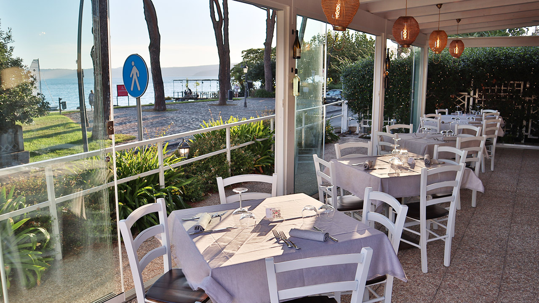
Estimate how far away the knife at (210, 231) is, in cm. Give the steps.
Opposite edges: (189, 234), (237, 227)
Real size across the line of sight ≈ 28.9 cm
Apparent size = √((237 - 189)² + (234 - 227)²) = 49 px
Focal length ≈ 390 px
Distance = focal length × real size / apparent size = 390 × 28.9 / 49 = 230.0 cm
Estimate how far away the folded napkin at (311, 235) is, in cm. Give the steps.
Opposite edges: (289, 231), (327, 237)
Real size across the line of sight ≈ 22.2 cm
Apparent size = √((327 - 289)² + (237 - 231)²) = 38 px
Distance = focal length × real size / apparent size = 390 × 22.2 / 38 = 227.8 cm
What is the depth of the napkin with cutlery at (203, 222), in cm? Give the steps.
Opposite edges: (209, 213), (196, 231)
Real size across the line of sight ≈ 13.6 cm
Apparent size = √((209 - 196)² + (231 - 213)²) = 22 px
Distance = focal length × real size / apparent size = 390 × 13.6 / 22 = 241.1 cm
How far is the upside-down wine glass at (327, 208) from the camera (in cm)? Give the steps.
Opposite edges: (326, 185), (326, 222)
Real size across the line of sight ≈ 24.5 cm
Apparent size = 222 - 185 = 37 px
Distance = focal length × real size / apparent size = 390 × 24.5 / 37 = 258.2 cm
